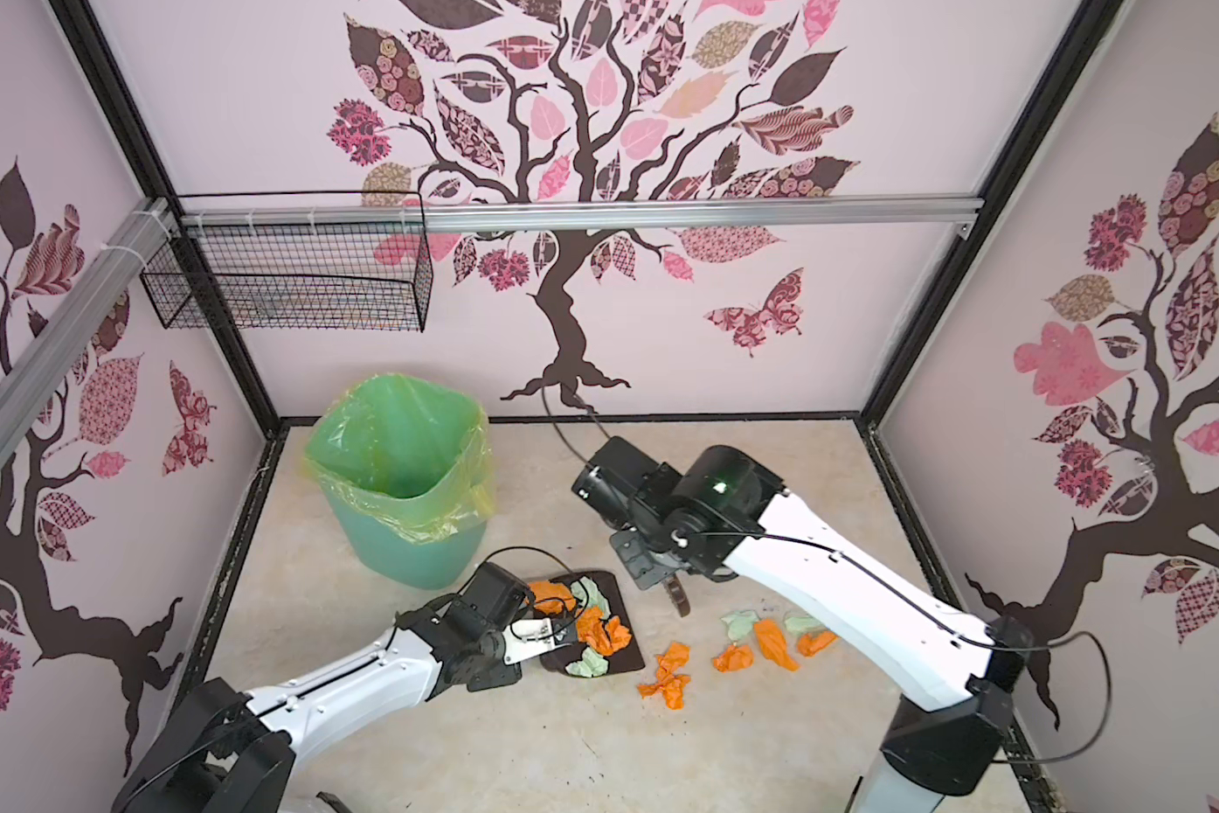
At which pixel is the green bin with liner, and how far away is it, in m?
(403, 465), 1.075 m
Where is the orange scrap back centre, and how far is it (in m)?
(668, 663), 0.901 m
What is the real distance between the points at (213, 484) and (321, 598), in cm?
27.5
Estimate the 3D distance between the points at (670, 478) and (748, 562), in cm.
10.0
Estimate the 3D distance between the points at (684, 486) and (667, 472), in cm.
4.8
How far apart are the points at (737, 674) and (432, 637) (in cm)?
49.6
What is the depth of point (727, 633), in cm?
94.4
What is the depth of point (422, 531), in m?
0.836
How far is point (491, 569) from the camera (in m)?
0.694
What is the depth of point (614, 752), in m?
0.849
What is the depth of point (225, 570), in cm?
108.3
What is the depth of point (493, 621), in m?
0.691
